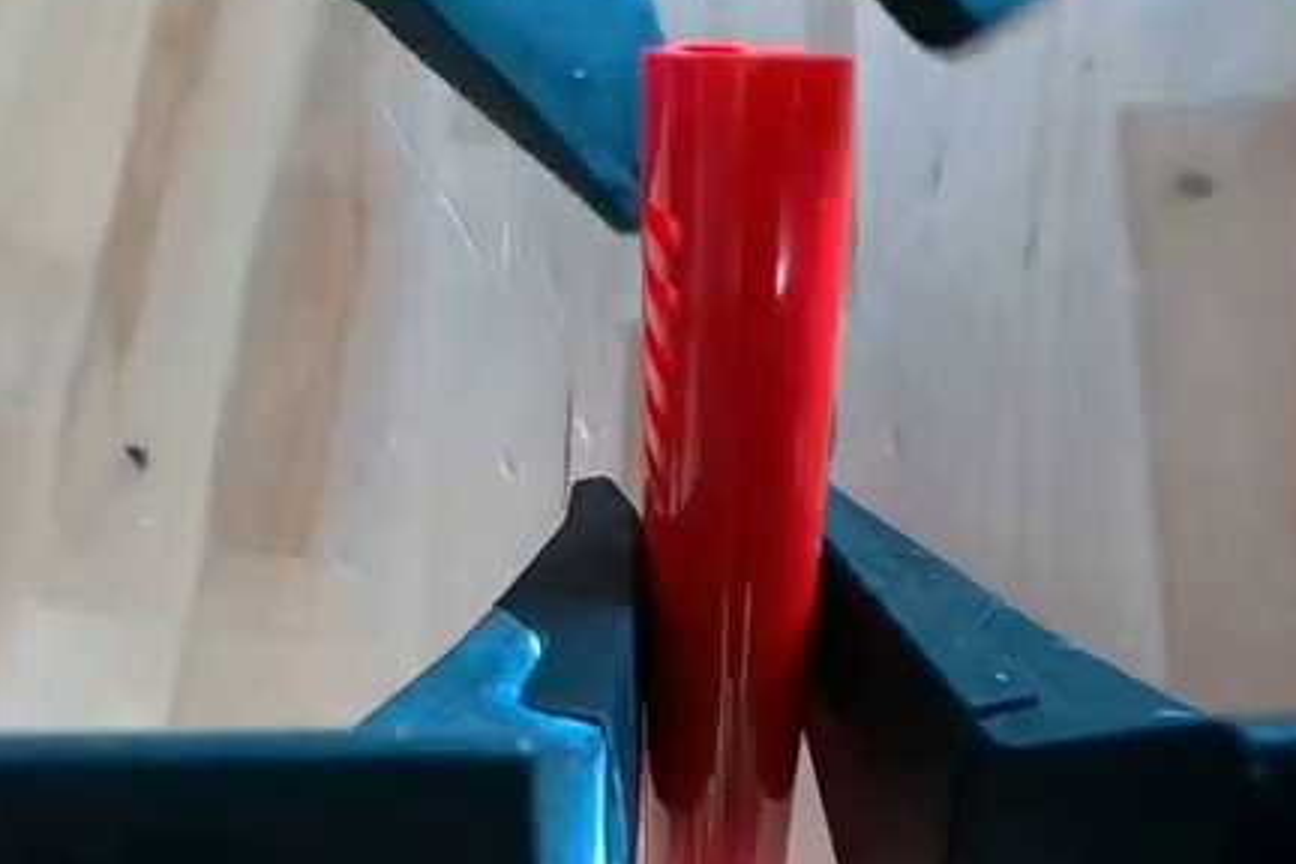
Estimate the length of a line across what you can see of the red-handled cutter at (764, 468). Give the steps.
True size: about 1.5 cm
Edges: (646, 468), (829, 468)
Apparent size = 829 - 646 = 183 px
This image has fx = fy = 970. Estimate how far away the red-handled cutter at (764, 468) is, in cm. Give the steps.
Depth = focal length * true size / apparent size = 970 * 1.5 / 183 = 8.0 cm
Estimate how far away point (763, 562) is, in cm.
8.0
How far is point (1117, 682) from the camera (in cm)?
6.3
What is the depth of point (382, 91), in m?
0.22
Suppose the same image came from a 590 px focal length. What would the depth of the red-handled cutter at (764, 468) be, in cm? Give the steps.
Depth = focal length * true size / apparent size = 590 * 1.5 / 183 = 4.8 cm
